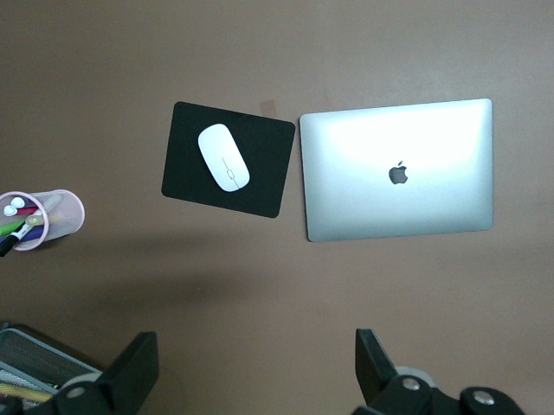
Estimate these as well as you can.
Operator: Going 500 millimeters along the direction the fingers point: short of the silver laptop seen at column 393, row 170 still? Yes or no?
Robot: No.
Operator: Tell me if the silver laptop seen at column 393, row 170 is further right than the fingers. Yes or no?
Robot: Yes.
